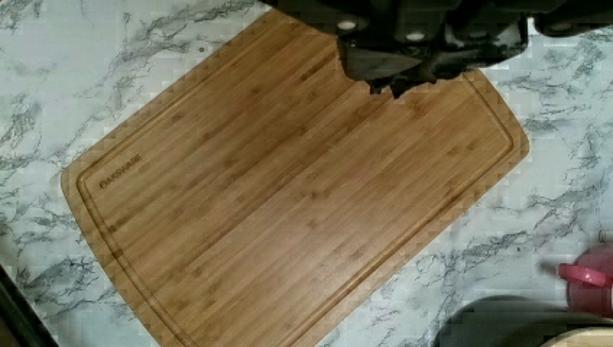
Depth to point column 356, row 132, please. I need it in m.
0.460 m
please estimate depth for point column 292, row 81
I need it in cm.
47.1 cm
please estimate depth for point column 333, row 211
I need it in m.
0.447 m
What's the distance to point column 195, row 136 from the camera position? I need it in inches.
18.2 in
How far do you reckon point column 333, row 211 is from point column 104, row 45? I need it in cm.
31.4 cm
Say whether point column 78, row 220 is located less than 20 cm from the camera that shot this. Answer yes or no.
No
